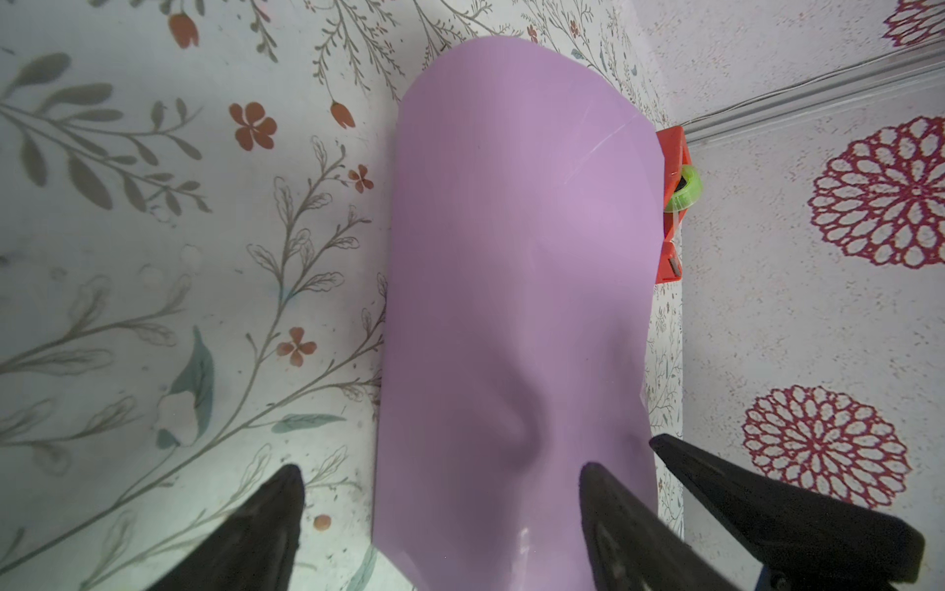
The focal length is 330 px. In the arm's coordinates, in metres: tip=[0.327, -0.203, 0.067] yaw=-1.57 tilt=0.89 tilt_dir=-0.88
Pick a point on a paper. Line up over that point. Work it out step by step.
Paper: pixel (511, 307)
Where the gripper would land: (334, 426)
Offset right in the picture ≈ 0.028 m
Offset up in the picture ≈ 0.047 m
Picture right, in the arm's axes = (cos(yaw), sin(yaw)) = (cos(-1.57), sin(-1.57)) = (0.001, -1.000)
Picture up, in the arm's axes = (-sin(yaw), cos(yaw)) = (1.000, 0.001)
Move = offset right · picture right + offset up · picture up = 0.028 · (0.001, -1.000) + 0.047 · (1.000, 0.001) = (0.047, -0.028) m
New position = tip + move = (0.327, -0.203) + (0.047, -0.028) = (0.374, -0.231) m
Distance to move = √(0.047² + (-0.028)²) = 0.055 m
Lined up before the move (within 0.02 m)? 0.055 ≥ 0.02, so no
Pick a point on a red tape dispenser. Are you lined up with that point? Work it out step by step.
Red tape dispenser: pixel (672, 205)
Where the gripper would land: (334, 426)
Offset right in the picture ≈ 0.322 m
Offset up in the picture ≈ 0.143 m
Picture right, in the arm's axes = (cos(yaw), sin(yaw)) = (cos(-1.57), sin(-1.57)) = (0.001, -1.000)
Picture up, in the arm's axes = (-sin(yaw), cos(yaw)) = (1.000, 0.001)
Move = offset right · picture right + offset up · picture up = 0.322 · (0.001, -1.000) + 0.143 · (1.000, 0.001) = (0.143, -0.322) m
New position = tip + move = (0.327, -0.203) + (0.143, -0.322) = (0.470, -0.525) m
Distance to move = √(0.143² + (-0.322)²) = 0.352 m
Lined up (within 0.02 m)? 0.352 ≥ 0.02, so no
